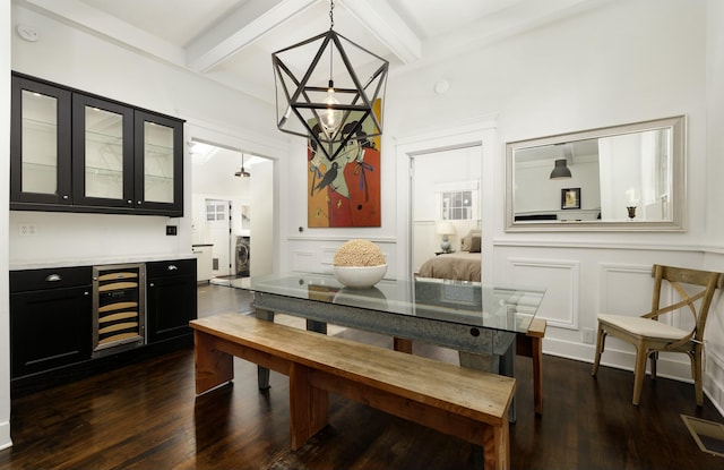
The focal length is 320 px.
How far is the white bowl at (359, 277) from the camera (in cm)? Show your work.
Edges: (333, 272), (386, 270)
Physical size ~ 34.8 cm
Apparent size = sqrt((386 - 333)**2 + (272 - 270)**2) = 53 px
Distance = focal length * physical size / apparent size = 320 * 34.8 / 53 = 210.1 cm
